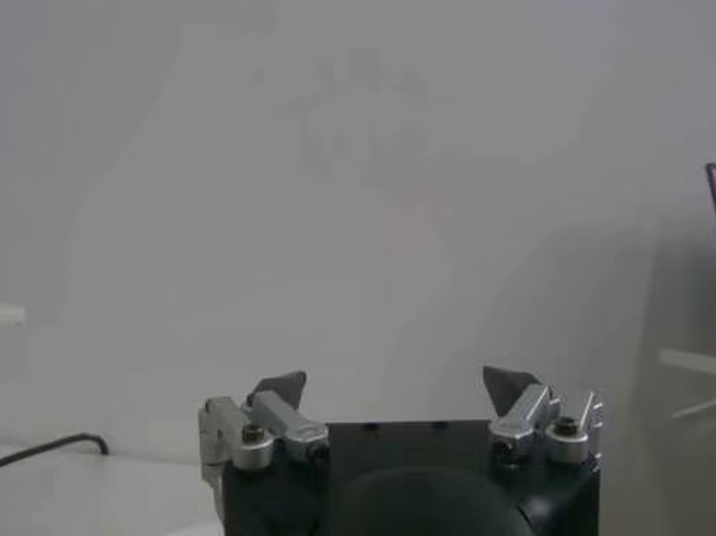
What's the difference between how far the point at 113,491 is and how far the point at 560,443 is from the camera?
Approximately 12.2 in.

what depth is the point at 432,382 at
23.4 in.

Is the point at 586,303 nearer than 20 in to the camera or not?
no

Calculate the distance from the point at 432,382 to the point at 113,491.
Roughly 14.1 in.

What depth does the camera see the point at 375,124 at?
Depth: 22.9 in.

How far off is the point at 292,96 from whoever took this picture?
Around 22.2 in.

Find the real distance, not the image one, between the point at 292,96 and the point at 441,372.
About 14.8 in.

